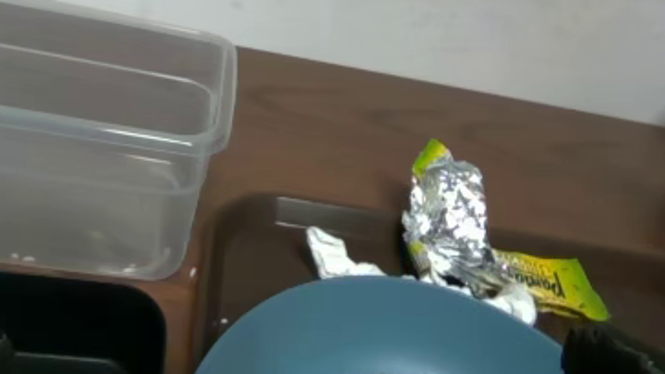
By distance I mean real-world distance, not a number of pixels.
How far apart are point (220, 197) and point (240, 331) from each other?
157 millimetres

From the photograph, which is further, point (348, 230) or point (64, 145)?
point (348, 230)

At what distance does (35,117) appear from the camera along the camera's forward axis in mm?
243

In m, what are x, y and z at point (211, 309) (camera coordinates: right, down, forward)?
(-0.064, 0.064, 0.311)

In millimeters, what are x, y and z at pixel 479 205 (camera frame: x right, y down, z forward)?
(92, 11, 384)

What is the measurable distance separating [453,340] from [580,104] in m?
0.48

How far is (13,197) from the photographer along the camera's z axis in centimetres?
27.2

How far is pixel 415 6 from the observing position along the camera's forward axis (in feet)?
1.97

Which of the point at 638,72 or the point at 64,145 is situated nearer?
the point at 64,145

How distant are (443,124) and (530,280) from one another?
21.8 cm

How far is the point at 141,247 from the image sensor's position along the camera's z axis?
0.30 m

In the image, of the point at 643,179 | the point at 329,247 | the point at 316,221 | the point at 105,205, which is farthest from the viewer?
the point at 643,179

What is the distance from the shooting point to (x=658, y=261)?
0.46 meters

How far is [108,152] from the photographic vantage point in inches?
10.28

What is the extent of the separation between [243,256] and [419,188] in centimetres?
12.2

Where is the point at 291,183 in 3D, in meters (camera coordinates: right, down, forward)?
(-0.031, -0.003, 0.435)

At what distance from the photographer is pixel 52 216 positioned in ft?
0.93

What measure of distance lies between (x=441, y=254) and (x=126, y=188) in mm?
189

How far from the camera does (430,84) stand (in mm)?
653

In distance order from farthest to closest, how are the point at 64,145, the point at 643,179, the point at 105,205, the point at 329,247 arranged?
the point at 643,179
the point at 329,247
the point at 105,205
the point at 64,145

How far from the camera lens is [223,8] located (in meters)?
0.57

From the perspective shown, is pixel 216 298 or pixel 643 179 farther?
pixel 643 179

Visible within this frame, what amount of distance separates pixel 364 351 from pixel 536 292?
146mm
